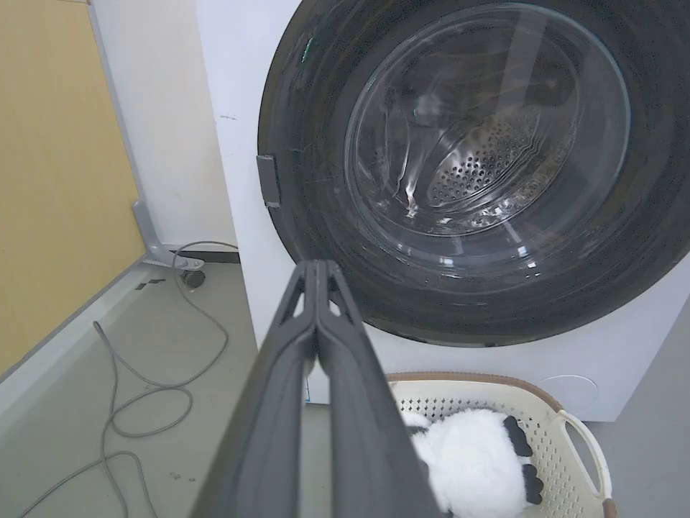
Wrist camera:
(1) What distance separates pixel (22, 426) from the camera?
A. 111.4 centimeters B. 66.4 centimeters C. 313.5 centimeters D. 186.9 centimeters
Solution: B
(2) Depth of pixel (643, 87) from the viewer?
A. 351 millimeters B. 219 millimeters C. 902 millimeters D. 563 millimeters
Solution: A
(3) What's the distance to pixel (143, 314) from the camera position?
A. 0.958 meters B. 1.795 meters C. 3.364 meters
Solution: A
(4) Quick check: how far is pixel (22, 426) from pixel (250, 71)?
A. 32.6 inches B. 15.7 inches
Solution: A
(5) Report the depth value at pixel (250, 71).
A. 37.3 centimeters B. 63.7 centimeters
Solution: A
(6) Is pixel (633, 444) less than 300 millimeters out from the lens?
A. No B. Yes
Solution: A
